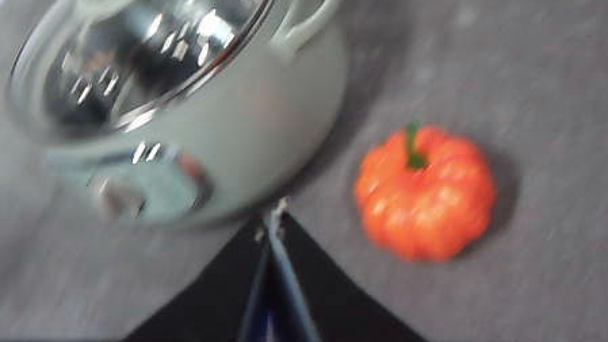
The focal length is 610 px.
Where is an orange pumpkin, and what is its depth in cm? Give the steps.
Position in the image: (424, 191)
Edges: (360, 168), (488, 220)
Size in the image = √((488 - 360)² + (220 - 168)²) = 138 px
True size ≈ 8.0 cm
Depth = focal length · true size / size in the image = 610 · 8.0 / 138 = 35.4 cm
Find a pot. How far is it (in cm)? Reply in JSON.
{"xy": [220, 29], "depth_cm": 55.6}
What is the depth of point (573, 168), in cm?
37.3
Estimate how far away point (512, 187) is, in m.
0.38
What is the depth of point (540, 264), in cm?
34.6
